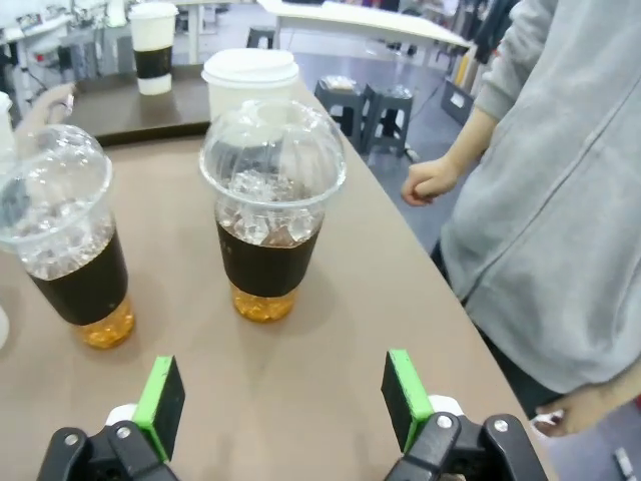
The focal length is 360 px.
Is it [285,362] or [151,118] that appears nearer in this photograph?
[285,362]

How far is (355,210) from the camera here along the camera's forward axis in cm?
43.1

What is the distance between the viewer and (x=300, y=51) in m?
3.978

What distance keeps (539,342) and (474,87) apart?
3.155 meters

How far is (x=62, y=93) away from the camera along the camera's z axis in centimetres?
59.5

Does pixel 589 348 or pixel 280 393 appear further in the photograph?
pixel 589 348

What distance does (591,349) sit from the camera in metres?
0.301

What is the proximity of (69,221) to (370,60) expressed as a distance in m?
4.656

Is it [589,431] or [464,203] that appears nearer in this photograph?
[464,203]

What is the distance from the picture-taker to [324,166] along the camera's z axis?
0.197 m

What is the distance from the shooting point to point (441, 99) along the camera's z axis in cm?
339.7

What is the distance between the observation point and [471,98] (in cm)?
279.4

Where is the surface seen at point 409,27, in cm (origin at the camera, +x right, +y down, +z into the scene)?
(49.6, -124.8, 173.7)

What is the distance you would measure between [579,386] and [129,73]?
928 millimetres

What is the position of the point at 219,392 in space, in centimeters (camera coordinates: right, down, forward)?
(-7.7, 10.8, 25.3)

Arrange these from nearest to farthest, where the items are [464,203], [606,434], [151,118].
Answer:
[464,203] < [151,118] < [606,434]

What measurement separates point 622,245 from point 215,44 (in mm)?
4498

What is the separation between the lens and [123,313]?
252 mm

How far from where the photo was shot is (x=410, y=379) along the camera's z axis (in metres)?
0.105

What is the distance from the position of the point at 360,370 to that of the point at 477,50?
10.132 feet

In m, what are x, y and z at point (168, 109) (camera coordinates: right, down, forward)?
(-0.260, -0.239, 0.553)

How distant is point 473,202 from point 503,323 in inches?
6.14

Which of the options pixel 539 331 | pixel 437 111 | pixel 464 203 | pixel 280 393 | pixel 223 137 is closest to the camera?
pixel 223 137
